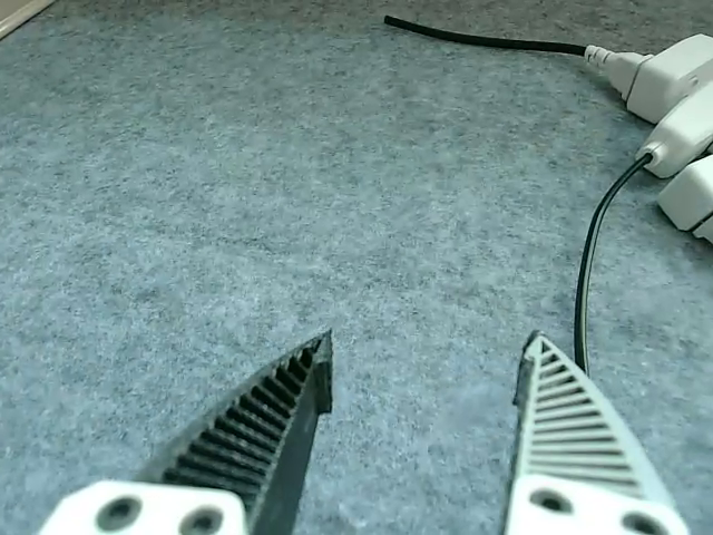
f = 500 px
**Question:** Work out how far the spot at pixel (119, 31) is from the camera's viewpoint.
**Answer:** About 346 mm

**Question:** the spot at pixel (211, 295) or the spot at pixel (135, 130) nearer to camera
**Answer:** The spot at pixel (211, 295)

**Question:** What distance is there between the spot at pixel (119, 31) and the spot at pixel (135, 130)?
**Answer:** About 112 mm

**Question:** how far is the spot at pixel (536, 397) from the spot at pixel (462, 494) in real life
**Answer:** About 89 mm

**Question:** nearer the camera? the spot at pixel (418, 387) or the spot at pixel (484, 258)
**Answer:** The spot at pixel (418, 387)

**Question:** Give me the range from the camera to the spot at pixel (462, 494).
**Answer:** About 168 mm

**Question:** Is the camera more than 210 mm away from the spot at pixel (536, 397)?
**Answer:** Nope

